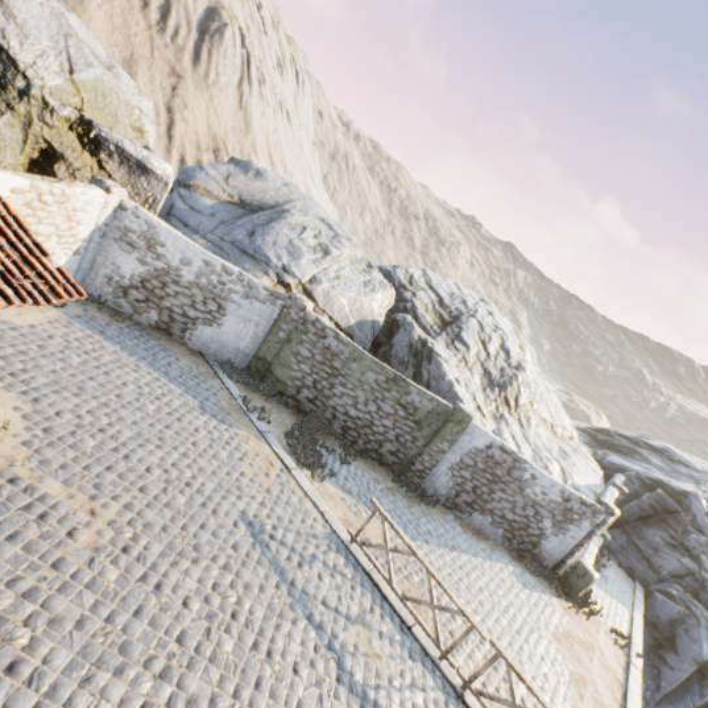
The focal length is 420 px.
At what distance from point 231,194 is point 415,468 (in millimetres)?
12762

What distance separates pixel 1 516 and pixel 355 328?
12072 mm

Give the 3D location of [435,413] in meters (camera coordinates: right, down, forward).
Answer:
(2.64, 1.94, 13.51)

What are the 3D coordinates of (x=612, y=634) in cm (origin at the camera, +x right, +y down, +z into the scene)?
(844, 919, 1320)

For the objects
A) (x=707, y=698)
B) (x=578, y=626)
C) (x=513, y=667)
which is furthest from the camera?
(x=707, y=698)

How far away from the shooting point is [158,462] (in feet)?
27.7

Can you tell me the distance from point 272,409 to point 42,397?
6.12 metres

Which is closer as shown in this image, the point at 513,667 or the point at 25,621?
the point at 25,621

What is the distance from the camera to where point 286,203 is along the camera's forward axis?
18580 millimetres

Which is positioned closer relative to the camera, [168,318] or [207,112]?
[168,318]

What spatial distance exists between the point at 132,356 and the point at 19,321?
246 cm

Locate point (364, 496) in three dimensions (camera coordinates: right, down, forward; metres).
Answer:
(0.30, 4.09, 11.81)

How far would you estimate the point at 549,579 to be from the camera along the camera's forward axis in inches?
552

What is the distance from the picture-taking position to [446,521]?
13348 millimetres

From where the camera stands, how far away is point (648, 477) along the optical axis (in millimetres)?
22924

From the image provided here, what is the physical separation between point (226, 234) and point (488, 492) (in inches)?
494

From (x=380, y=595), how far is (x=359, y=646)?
4.97 ft

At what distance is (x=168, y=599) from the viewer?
6128mm

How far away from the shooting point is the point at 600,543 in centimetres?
1756

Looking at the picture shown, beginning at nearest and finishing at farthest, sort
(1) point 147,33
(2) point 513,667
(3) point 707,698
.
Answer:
(2) point 513,667
(3) point 707,698
(1) point 147,33

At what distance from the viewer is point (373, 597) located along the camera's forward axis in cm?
857

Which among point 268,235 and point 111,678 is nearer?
point 111,678

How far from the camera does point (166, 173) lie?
13.6 meters
